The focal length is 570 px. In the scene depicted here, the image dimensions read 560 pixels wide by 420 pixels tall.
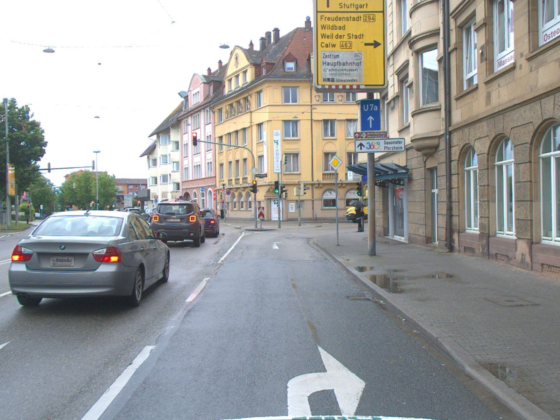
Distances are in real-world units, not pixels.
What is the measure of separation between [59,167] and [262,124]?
2016 cm

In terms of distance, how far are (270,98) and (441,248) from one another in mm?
41422

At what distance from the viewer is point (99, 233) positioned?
8649mm

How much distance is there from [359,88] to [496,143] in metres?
4.27

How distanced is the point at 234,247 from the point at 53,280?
517 inches

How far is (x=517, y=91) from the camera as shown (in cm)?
1221

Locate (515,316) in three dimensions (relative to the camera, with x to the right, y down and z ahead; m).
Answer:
(3.19, 1.38, 7.52)

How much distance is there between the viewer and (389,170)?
882 inches

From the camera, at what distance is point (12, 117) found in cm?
4840

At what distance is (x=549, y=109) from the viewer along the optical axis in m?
10.7

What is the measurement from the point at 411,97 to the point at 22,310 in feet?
54.8

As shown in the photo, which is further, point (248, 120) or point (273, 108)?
point (248, 120)

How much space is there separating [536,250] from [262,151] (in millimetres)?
48448

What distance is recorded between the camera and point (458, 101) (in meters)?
15.9

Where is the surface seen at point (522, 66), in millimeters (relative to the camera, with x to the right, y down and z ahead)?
(5240, -2961, 11969)

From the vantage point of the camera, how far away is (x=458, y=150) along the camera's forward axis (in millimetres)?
16077

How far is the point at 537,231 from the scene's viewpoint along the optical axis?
1150cm

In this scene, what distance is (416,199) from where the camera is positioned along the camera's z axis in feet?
68.0

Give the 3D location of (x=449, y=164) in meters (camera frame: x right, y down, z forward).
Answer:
(5.04, -1.29, 16.60)

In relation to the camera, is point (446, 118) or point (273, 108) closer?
point (446, 118)

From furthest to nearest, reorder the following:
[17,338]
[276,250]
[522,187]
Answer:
[276,250]
[522,187]
[17,338]

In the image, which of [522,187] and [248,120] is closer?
[522,187]

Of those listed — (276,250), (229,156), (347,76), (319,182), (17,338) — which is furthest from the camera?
(229,156)
